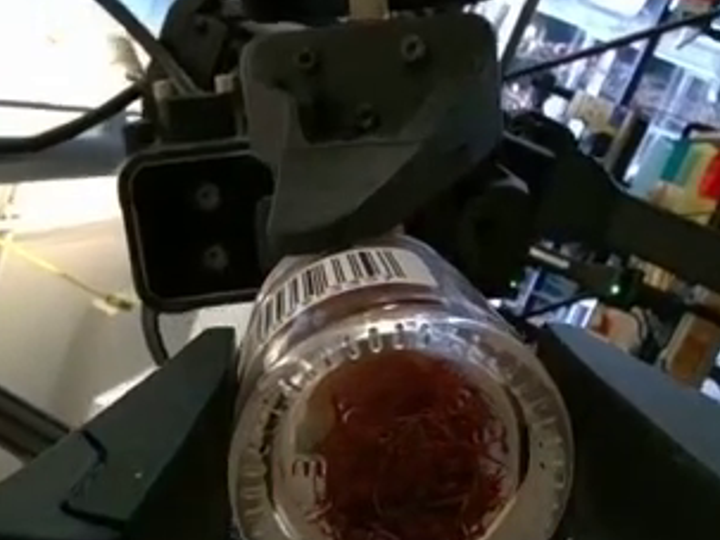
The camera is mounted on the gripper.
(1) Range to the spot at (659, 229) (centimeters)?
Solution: 53.8
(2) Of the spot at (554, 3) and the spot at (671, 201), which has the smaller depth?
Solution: spot at (671, 201)
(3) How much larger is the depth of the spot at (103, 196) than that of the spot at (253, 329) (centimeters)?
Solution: 335.3
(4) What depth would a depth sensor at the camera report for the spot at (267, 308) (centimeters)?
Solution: 10.5
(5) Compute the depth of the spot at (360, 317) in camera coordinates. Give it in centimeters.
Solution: 8.9
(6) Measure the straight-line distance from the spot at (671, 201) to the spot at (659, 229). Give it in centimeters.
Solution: 143.6
